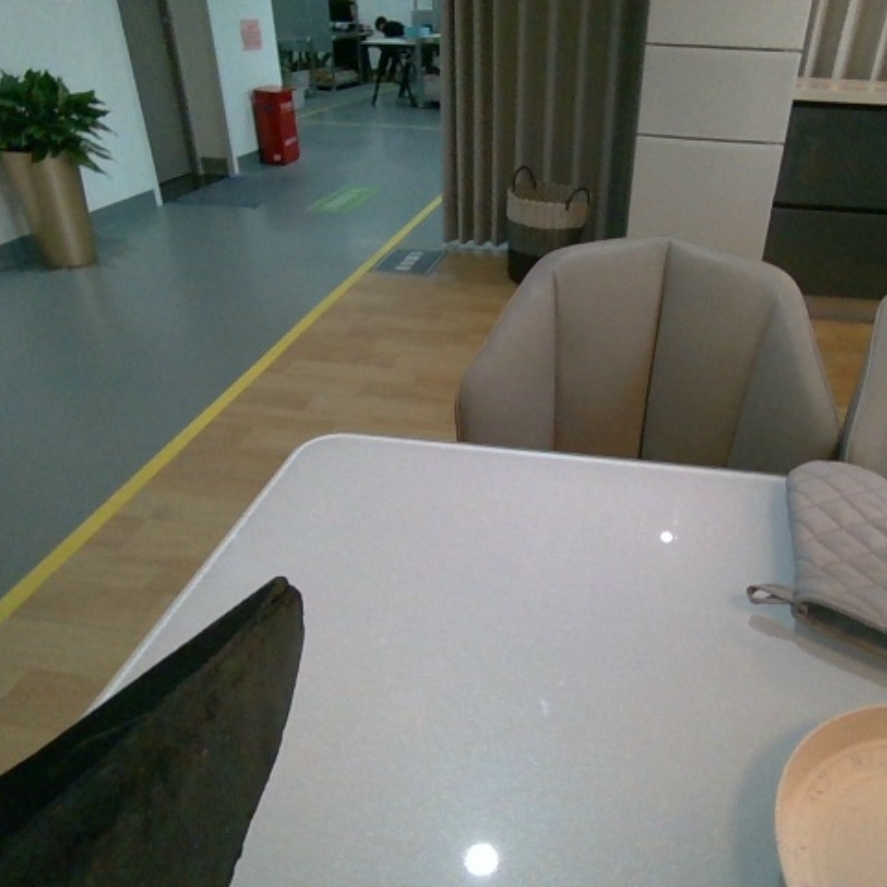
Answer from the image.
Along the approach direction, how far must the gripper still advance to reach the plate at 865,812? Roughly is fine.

19 cm

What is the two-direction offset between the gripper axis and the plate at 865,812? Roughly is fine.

19 cm right, 34 cm down

